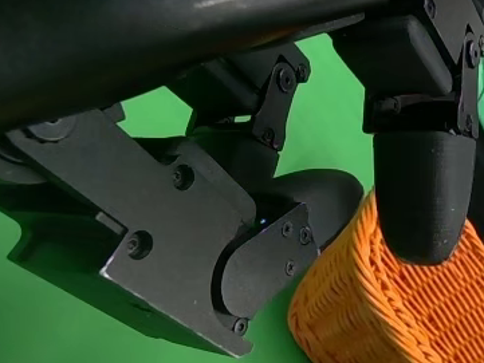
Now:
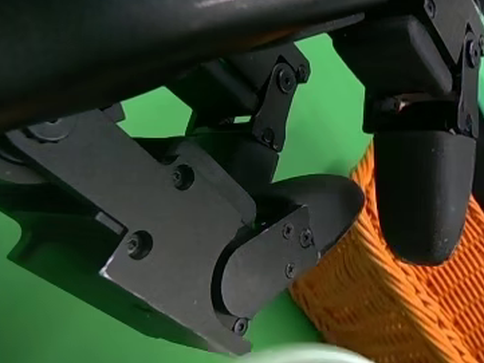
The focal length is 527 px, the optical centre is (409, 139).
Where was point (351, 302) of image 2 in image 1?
[353, 348]
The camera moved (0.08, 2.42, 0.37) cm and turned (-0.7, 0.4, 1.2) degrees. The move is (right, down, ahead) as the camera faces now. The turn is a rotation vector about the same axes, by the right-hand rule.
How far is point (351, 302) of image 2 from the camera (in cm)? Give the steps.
In image 1: (353, 348)
Lens distortion: small
With the camera's turn undone = (353, 348) rotated by (0.7, -0.4, -1.2) degrees = (354, 342)
Disparity in y = 342 − 302 = 40 px
Pixels from centre = 342 − 139 = 203 px
Depth = (focal length × move down − pixels from centre × move ahead) ÷ disparity = (527 × 2.42 − 203 × 0.37) ÷ 40 = (1275.34 − 75.11) ÷ 40 = 1200.23 ÷ 40 = 30.0 cm
